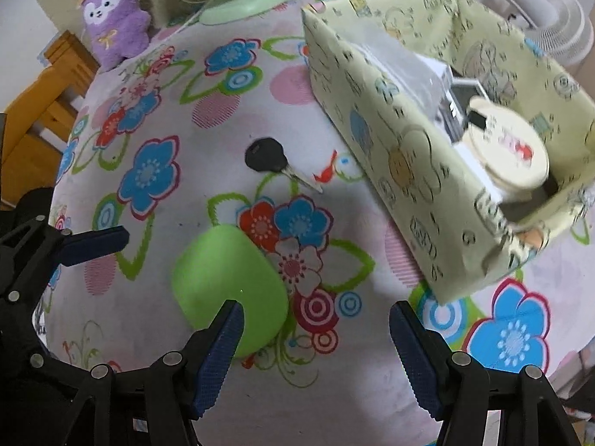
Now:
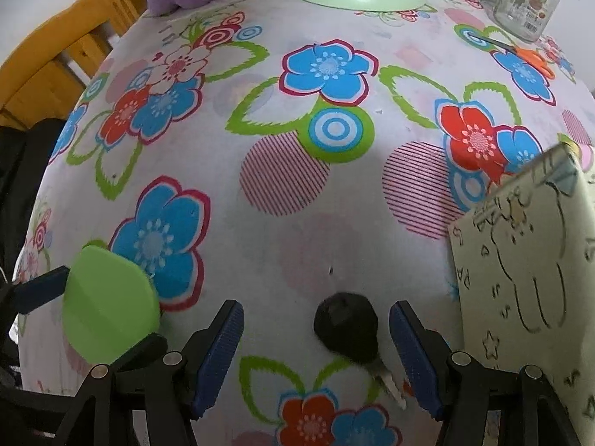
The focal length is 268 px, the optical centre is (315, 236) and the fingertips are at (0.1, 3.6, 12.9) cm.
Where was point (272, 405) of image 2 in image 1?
[232, 221]
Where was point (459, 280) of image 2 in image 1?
[332, 114]
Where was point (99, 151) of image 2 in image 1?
[98, 153]
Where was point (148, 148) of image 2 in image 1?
[134, 134]
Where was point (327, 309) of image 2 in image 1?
[252, 152]
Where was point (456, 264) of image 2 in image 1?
[322, 105]
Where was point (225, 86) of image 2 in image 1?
[174, 86]
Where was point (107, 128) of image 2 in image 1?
[100, 139]
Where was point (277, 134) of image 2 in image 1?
[209, 94]
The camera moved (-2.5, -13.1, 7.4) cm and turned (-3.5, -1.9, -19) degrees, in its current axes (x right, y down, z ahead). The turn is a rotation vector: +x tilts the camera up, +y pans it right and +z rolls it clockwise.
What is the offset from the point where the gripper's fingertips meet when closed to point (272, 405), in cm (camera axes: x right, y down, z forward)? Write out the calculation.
In image 1: (232, 221)
Lens distortion: too large to triangulate
Estimated depth ≈ 12.1 cm
Right of the camera ≈ -2.3 cm
Down from the camera ≈ 9.0 cm
Offset = (right, down, depth) − fingertips = (-2.3, 9.0, 12.1) − (0.1, 3.6, 12.9) = (-2.4, 5.4, -0.8) cm
Between the fingers? no
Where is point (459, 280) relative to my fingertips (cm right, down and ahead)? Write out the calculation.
In image 1: (332, 114)
Lens distortion: too large to triangulate
Estimated depth ≈ 12.5 cm
Right of the camera ≈ 7.6 cm
Down from the camera ≈ 2.3 cm
Offset = (right, down, depth) − fingertips = (7.6, 2.3, 12.5) − (0.1, 3.6, 12.9) = (7.5, -1.3, -0.4) cm
Between the fingers? no
